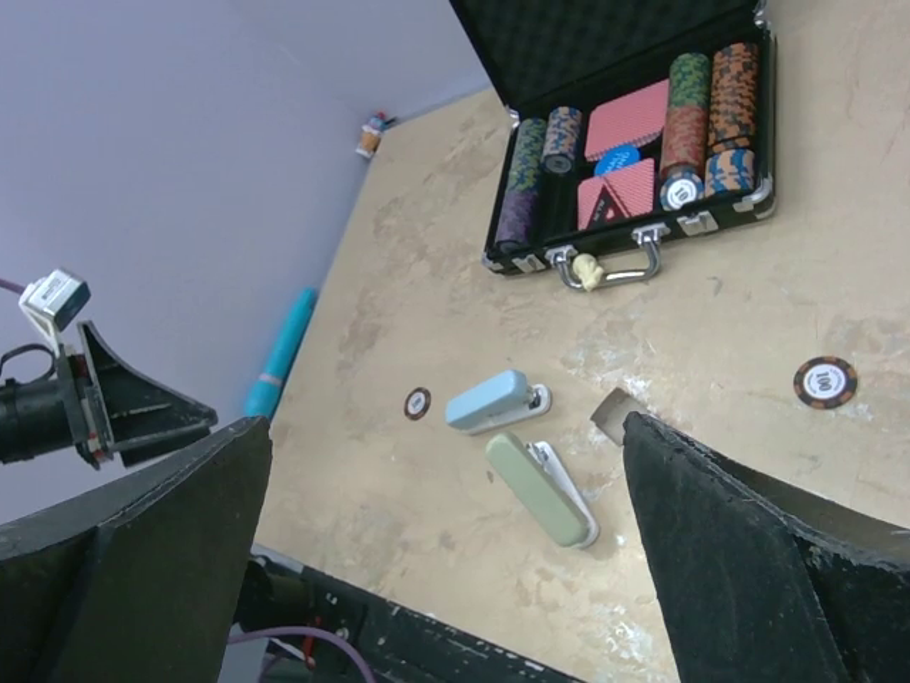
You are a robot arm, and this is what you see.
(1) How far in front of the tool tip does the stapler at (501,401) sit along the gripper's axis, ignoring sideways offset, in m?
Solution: Around 0.276 m.
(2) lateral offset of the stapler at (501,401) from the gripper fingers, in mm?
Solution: Right by 52 mm.
